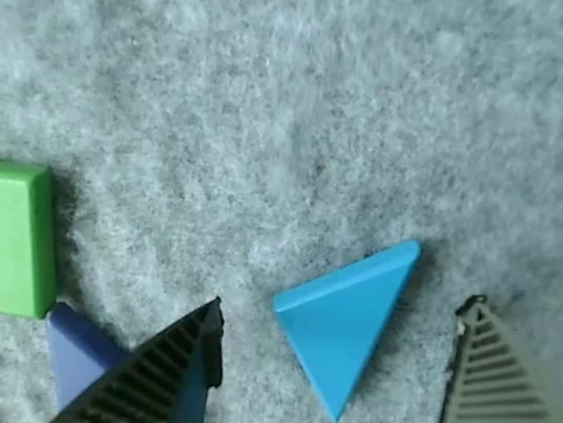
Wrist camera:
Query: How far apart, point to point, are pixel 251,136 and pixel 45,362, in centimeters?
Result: 8.0
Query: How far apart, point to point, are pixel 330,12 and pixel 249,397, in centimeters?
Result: 9.1
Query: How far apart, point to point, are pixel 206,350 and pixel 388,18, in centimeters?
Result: 7.6
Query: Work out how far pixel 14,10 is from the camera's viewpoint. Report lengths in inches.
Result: 4.2
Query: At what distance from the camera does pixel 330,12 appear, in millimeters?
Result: 106
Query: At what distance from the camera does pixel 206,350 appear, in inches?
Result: 4.5
